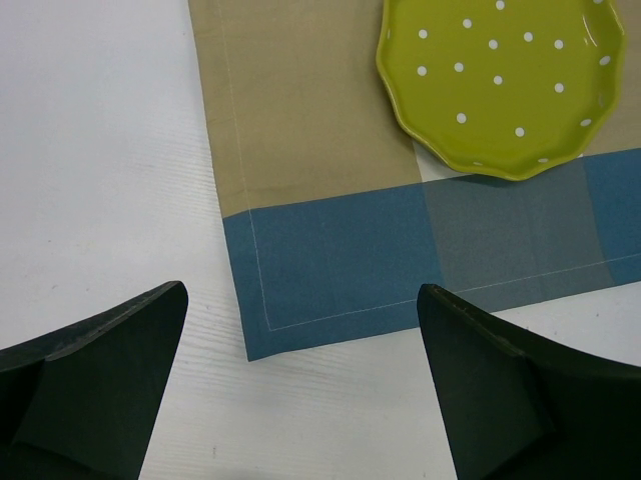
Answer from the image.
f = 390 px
Input: The plate at (501, 84), relative to the gripper: left side or right side?
Output: right
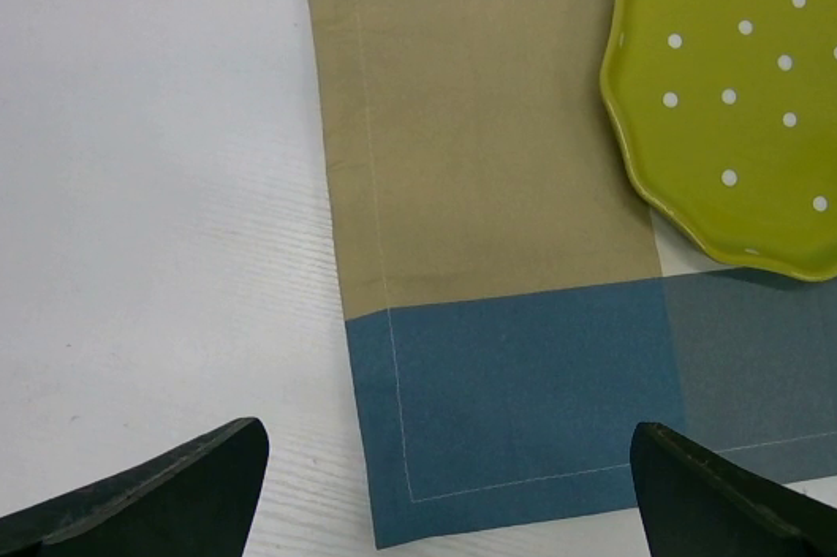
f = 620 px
Input: The plate at (795, 116), relative to the gripper: left side or right side?
Output: right
